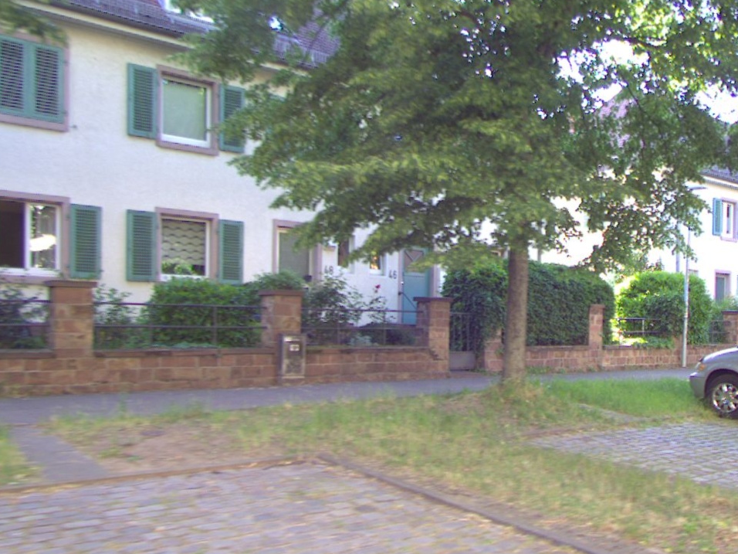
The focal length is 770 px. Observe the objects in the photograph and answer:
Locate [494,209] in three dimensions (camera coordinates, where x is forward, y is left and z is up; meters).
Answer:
(8.57, -1.42, 0.73)

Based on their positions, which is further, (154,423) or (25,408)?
(25,408)

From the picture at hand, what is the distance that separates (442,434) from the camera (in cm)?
844

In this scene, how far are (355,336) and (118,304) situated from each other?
4497 mm

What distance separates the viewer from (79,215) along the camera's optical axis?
15.3 metres

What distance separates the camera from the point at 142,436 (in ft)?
25.2

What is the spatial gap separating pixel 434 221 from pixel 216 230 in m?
8.36

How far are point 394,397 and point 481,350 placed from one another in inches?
207

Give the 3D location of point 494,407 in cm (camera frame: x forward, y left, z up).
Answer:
(1001, -167, -167)

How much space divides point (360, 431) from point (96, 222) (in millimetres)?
8927

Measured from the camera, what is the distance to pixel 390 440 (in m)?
7.94

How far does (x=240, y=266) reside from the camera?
16995mm

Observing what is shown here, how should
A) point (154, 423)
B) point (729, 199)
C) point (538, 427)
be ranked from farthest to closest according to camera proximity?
point (729, 199)
point (538, 427)
point (154, 423)

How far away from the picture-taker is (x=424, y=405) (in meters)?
10.5

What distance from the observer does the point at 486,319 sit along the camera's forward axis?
1573 cm

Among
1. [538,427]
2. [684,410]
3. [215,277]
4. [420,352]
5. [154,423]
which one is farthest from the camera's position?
[215,277]

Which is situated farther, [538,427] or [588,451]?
[538,427]

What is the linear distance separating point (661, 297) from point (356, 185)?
13.7 m

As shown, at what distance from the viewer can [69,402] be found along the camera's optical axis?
10.2m

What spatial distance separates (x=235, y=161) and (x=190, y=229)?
19.8ft

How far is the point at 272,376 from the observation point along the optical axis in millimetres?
12910

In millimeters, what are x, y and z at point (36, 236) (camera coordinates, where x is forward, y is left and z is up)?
(15297, 6221, 692)

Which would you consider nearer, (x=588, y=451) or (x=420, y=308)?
(x=588, y=451)
